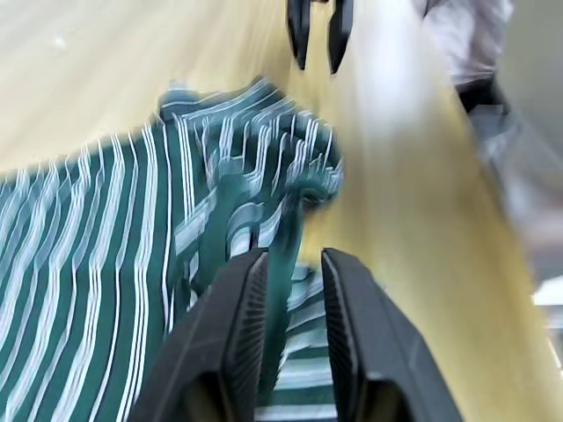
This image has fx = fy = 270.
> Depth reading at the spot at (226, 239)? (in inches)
7.1
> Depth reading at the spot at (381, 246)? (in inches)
8.0
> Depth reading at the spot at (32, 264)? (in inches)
8.4
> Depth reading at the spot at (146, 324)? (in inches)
7.0
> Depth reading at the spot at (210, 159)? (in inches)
9.6
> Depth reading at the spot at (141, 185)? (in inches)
9.6
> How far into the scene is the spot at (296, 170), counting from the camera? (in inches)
9.2
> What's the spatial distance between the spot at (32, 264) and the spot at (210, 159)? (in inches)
6.6
